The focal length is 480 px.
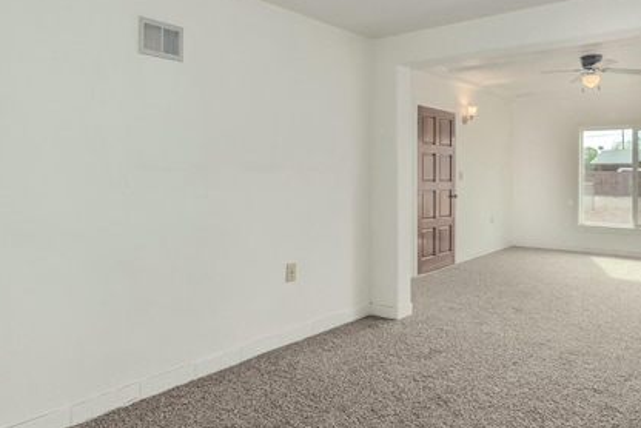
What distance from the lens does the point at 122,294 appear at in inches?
111

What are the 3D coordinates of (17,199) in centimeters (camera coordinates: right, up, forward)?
(-138, 8, 243)

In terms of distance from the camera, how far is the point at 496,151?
7.14 meters

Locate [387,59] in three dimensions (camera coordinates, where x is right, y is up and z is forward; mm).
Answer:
(587, 1349, 4071)

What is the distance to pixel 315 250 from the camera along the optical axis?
152 inches

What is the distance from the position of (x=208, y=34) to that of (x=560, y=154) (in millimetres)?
5893

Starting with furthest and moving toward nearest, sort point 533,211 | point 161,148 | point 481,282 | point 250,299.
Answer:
point 533,211
point 481,282
point 250,299
point 161,148

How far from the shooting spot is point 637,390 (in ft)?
8.78

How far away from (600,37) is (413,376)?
251 centimetres

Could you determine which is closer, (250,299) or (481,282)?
(250,299)

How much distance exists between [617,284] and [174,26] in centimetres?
498

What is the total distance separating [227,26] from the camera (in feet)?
10.4

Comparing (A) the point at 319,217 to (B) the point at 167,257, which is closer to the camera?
(B) the point at 167,257

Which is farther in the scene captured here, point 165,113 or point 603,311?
point 603,311

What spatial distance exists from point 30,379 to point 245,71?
2063 millimetres

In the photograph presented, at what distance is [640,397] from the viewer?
2.58 metres

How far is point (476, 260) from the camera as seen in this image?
649cm

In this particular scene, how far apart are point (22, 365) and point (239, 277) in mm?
1231

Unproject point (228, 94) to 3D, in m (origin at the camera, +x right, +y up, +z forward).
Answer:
(-0.59, 0.79, 3.20)

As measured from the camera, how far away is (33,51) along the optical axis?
2417 mm

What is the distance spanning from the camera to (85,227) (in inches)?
104

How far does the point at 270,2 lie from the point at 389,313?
2.67 meters

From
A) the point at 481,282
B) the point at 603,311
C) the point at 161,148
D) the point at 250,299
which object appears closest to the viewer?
the point at 161,148
